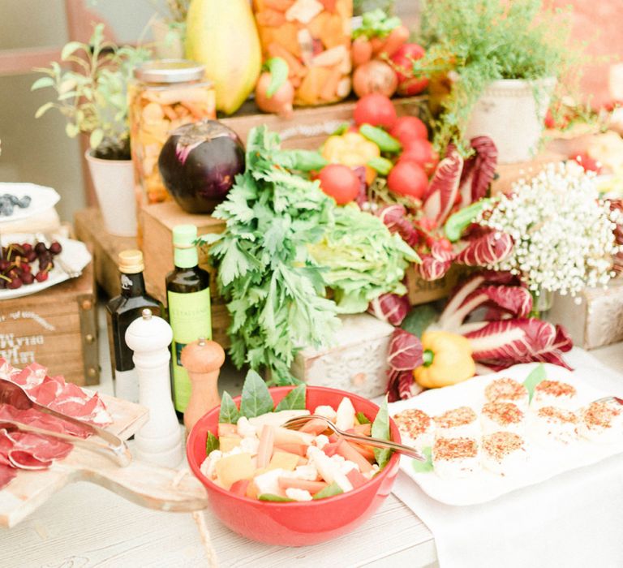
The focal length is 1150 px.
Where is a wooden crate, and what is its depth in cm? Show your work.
Position in the image: (310, 121)
Edge pixels: (221, 121), (425, 103)
Apparent span = √((425 - 221)² + (121 - 103)²) = 205 px
Physical span ≈ 33.7 cm
Distance = focal length × physical span / apparent span = 1150 × 33.7 / 205 = 189.0 cm
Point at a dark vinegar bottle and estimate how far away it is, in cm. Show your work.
Position in the image: (186, 307)
Edge pixels: (181, 416), (189, 225)
Apparent span = √((189 - 181)² + (416 - 225)²) = 191 px
Physical span ≈ 25.9 cm
Distance = focal length × physical span / apparent span = 1150 × 25.9 / 191 = 155.9 cm
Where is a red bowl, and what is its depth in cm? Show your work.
Position in the image: (294, 513)
Edge pixels: (208, 492), (392, 484)
Apparent span = √((392 - 208)² + (492 - 484)²) = 184 px
Physical span ≈ 20.9 cm
Distance = focal length × physical span / apparent span = 1150 × 20.9 / 184 = 130.6 cm
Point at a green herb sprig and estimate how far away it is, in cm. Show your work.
Position in the image: (273, 260)
Edge pixels: (264, 126), (278, 382)
Apparent span = √((278 - 264)² + (382 - 126)²) = 256 px
Physical span ≈ 35.1 cm
Distance = focal length × physical span / apparent span = 1150 × 35.1 / 256 = 157.7 cm
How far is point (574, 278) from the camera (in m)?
1.675
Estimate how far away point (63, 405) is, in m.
1.383
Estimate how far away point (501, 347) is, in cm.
169.4
